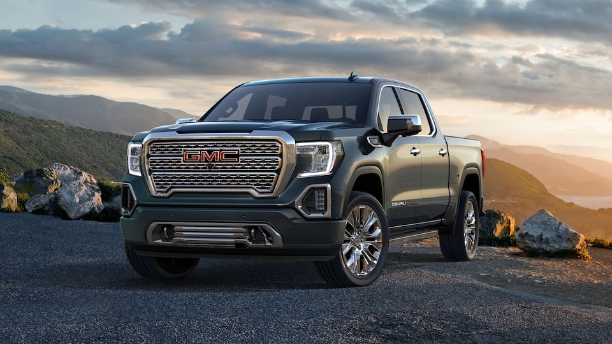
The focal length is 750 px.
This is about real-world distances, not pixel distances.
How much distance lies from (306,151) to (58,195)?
1107 centimetres

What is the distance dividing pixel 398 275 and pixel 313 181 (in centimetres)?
221

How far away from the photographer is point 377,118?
8.02 metres

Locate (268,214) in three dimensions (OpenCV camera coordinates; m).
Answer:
(-0.34, 0.38, 6.76)

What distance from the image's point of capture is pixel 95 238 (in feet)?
42.2

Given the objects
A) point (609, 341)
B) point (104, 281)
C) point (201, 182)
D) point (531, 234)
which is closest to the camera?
point (609, 341)

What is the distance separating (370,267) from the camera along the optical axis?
24.7 ft

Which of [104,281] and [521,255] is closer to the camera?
[104,281]

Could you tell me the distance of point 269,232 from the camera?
679 centimetres

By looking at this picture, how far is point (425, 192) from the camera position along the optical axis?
29.7ft

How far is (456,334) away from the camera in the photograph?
566 centimetres

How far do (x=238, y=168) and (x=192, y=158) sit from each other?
19.0 inches

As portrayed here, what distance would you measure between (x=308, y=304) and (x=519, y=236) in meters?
7.95

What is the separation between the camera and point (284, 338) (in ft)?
17.2

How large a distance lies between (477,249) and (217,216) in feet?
25.8

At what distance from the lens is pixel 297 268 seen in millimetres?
9344

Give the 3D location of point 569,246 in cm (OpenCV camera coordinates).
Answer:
(458, 130, 1309)

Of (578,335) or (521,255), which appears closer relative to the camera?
(578,335)

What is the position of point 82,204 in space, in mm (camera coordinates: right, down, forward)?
(-4853, 713, 16359)

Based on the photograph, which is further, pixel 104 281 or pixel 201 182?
pixel 104 281

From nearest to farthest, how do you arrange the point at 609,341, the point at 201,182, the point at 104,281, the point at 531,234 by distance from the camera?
1. the point at 609,341
2. the point at 201,182
3. the point at 104,281
4. the point at 531,234

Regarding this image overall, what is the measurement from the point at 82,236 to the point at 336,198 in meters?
7.58

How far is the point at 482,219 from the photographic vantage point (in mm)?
15883
